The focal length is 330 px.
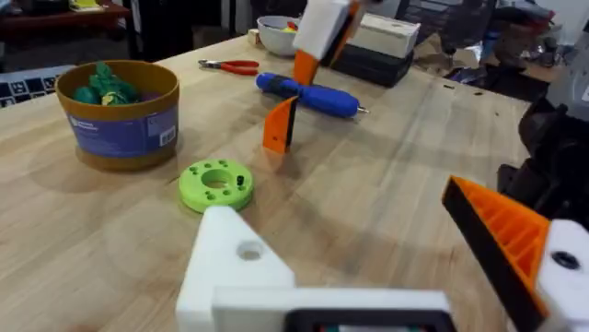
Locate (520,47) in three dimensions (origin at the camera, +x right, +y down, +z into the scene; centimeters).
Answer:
(100.5, -53.5, 147.3)

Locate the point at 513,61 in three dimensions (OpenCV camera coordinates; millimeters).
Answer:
(887, -433, 1344)

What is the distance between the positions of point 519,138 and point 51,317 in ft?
2.51

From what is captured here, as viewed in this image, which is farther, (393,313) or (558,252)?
(558,252)

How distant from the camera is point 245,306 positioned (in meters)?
0.10

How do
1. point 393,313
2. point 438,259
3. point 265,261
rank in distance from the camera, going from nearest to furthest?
point 393,313, point 265,261, point 438,259

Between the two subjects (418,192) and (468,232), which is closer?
(468,232)

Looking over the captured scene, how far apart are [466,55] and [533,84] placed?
41.2cm

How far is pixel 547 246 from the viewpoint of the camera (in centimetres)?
16.2

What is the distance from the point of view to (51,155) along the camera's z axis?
43.6 centimetres

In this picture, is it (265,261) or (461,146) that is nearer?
(265,261)

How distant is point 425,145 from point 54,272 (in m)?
0.55

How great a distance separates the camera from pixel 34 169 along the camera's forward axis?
41.1cm

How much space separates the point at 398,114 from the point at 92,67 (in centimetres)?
52.8

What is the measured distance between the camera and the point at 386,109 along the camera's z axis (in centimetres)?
68.4

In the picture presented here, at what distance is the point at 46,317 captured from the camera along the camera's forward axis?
27.2 cm

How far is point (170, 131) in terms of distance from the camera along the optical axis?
0.43 m

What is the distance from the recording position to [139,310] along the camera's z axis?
286 mm

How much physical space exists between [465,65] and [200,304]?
4.120 feet

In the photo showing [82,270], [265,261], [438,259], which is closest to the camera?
[265,261]

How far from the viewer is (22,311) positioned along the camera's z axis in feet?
0.90

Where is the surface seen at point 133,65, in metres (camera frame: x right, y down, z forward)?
(-0.219, -0.145, 0.465)

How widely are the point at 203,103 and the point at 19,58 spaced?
1167 millimetres
